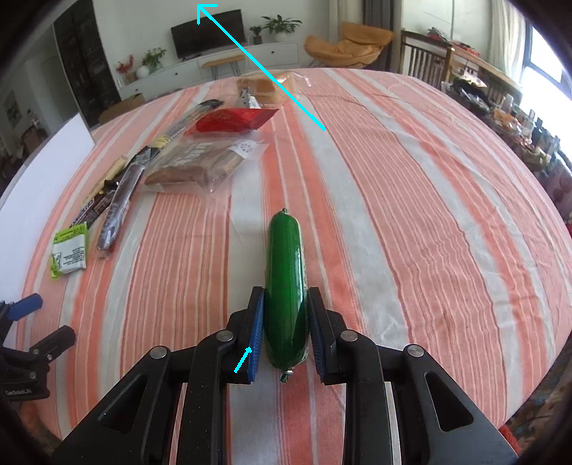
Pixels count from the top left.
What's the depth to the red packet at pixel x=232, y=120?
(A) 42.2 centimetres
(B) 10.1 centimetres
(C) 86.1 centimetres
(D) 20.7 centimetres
(D) 20.7 centimetres
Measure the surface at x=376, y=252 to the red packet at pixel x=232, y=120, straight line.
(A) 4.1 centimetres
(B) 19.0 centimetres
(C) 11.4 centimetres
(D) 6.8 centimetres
(B) 19.0 centimetres
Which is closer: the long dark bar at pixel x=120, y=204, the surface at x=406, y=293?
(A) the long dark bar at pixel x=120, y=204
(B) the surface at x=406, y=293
(B) the surface at x=406, y=293
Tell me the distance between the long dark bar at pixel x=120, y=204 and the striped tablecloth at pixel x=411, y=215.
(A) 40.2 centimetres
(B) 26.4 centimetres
(B) 26.4 centimetres
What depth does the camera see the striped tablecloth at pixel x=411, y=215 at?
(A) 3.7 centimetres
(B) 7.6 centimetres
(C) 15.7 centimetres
(C) 15.7 centimetres
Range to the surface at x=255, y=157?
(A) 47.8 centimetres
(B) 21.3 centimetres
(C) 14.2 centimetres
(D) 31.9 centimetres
(B) 21.3 centimetres
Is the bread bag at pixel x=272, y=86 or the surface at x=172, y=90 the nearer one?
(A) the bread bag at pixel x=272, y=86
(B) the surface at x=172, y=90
(A) the bread bag at pixel x=272, y=86
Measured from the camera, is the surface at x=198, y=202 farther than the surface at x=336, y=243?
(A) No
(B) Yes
(B) Yes
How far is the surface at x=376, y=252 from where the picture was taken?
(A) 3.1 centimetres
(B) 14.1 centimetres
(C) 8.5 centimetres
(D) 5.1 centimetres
(B) 14.1 centimetres
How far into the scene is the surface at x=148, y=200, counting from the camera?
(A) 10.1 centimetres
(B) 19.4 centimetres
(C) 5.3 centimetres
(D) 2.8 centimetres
(B) 19.4 centimetres
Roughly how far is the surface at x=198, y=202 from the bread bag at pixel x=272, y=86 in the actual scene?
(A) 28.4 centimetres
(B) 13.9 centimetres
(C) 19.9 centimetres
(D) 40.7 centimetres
(C) 19.9 centimetres
